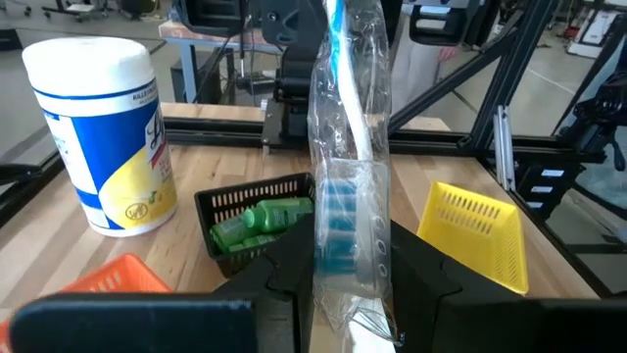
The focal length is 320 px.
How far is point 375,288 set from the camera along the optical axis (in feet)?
0.28

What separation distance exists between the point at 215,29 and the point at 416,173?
0.46 metres

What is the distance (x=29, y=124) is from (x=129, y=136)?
289.9cm

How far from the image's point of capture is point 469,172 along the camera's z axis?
0.60m

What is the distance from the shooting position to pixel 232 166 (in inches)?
21.54

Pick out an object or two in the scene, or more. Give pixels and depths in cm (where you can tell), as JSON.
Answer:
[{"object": "clear-wrapped toothbrush", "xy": [343, 167]}, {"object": "yellow bin", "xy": [472, 230], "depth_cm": 45.3}, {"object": "tall white canister", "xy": [103, 137], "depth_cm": 31.7}]

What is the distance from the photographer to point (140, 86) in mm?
319

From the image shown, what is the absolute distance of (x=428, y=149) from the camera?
2.080 ft

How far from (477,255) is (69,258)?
0.50 meters

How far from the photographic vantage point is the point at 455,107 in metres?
3.11

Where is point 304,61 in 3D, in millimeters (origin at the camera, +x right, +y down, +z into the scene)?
(-19, -190, 510)

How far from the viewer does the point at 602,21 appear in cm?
433.1

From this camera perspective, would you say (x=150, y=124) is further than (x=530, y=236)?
No

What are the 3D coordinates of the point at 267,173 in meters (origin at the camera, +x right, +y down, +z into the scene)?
(-0.081, -0.011, 0.540)

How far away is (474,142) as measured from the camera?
2.072 ft

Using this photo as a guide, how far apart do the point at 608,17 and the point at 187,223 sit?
20.034ft

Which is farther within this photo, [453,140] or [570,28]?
[570,28]
